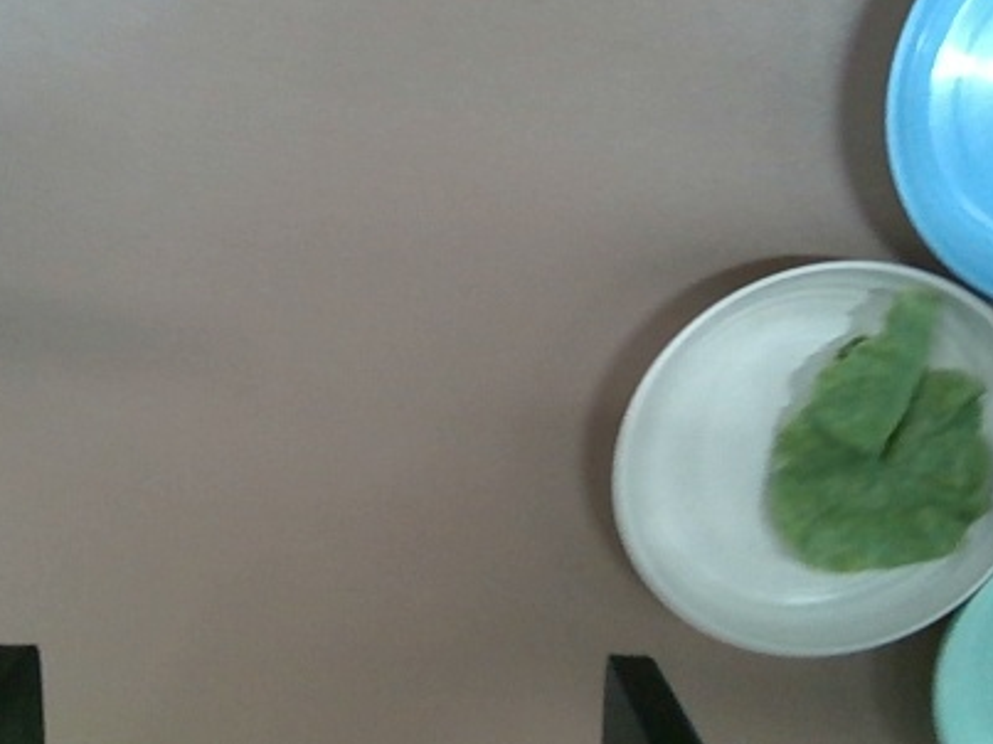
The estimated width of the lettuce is 9.4 cm.
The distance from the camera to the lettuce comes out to 44.7 cm.
